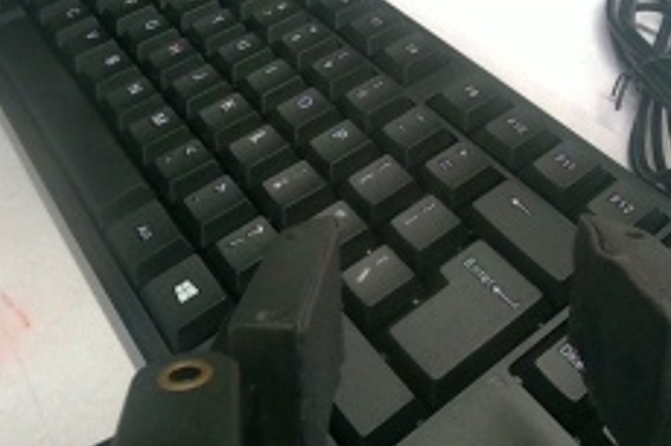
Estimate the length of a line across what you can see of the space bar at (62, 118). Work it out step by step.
Physical size ~ 1.7 cm
Opposite edges: (42, 132), (88, 102)
Size in the image = sqrt((88 - 42)**2 + (132 - 102)**2) = 55 px
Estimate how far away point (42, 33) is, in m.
0.231
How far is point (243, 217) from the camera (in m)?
0.168
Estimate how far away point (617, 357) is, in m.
0.085
